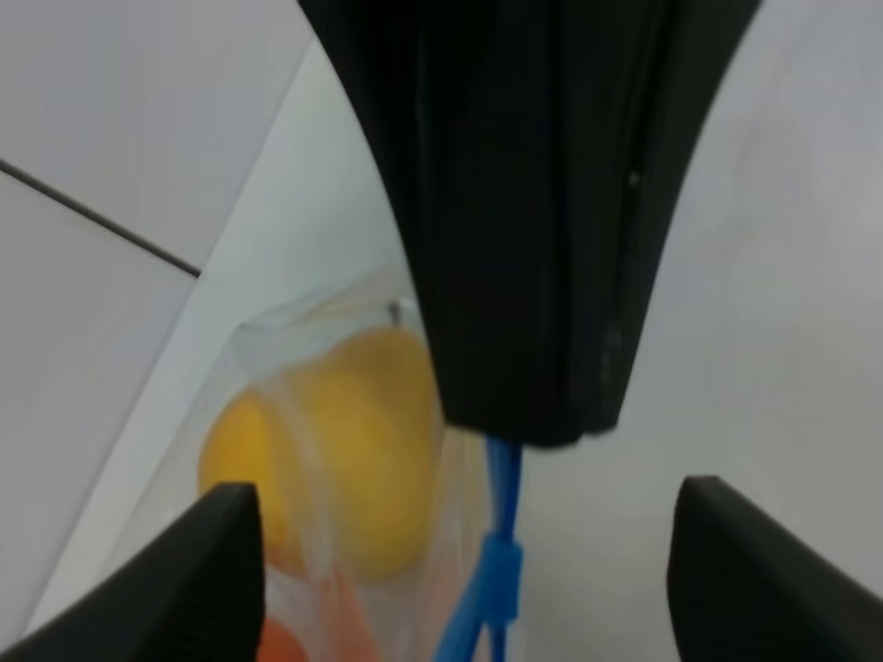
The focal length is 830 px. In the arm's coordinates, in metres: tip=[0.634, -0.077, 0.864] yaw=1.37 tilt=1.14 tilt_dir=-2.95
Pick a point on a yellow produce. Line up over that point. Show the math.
Yellow produce: pixel (363, 421)
Spot straight below the gripper: below the image
Error right in the image ≈ -0.095 m
Error up in the image ≈ 0.081 m
Image right, in the arm's axes = (cos(yaw), sin(yaw)) = (cos(1.37), sin(1.37)) = (0.199, 0.980)
Image up, in the arm's axes = (-sin(yaw), cos(yaw)) = (-0.980, 0.199)
Move = error right * image right + error up * image up = -0.095 * (0.199, 0.980) + 0.081 * (-0.980, 0.199) = (-0.098, -0.077) m
Target = tip + move = (0.634, -0.077) + (-0.098, -0.077) = (0.536, -0.154) m
Length of the move = sqrt((-0.098)^2 + (-0.077)^2) = 0.125 m
Already lined up (within 0.02 m)? 0.125 >= 0.02, so no
